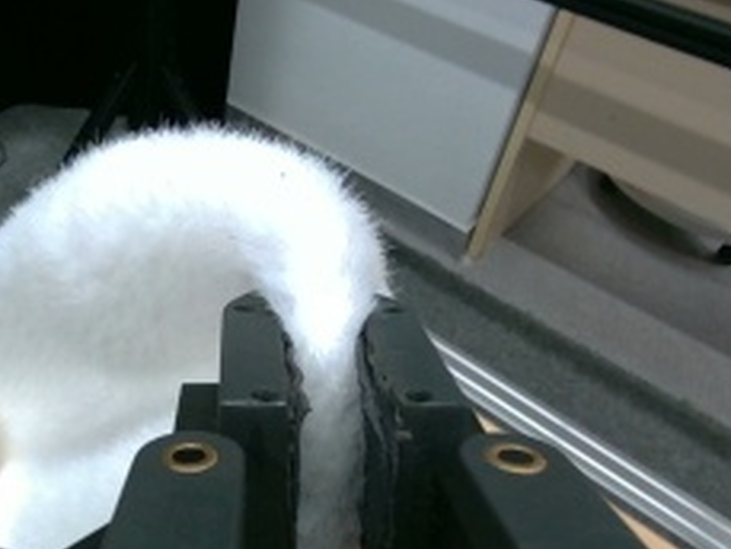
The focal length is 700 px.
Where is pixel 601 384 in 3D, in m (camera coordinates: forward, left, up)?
(1.410, -0.444, -0.213)

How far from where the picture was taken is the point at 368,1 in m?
1.454

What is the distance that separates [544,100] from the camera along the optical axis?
137.4 cm

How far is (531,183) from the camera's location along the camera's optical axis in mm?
1676

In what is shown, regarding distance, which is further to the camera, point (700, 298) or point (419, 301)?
point (700, 298)

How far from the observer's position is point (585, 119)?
1.348 meters

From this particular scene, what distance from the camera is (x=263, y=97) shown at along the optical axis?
1.742 m

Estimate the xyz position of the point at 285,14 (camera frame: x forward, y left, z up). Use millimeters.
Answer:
(1582, 185, 588)

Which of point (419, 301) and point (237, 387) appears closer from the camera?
point (237, 387)

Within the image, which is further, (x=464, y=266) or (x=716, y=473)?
(x=464, y=266)

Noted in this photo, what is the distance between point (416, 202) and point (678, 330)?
1.991 feet

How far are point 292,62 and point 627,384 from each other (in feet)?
3.283

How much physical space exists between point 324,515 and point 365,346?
0.023 metres

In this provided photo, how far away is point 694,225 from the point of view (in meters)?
1.731

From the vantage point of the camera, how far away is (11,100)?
155.5cm

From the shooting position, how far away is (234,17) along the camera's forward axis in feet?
4.891

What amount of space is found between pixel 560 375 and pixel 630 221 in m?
0.603

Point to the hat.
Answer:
(122, 304)
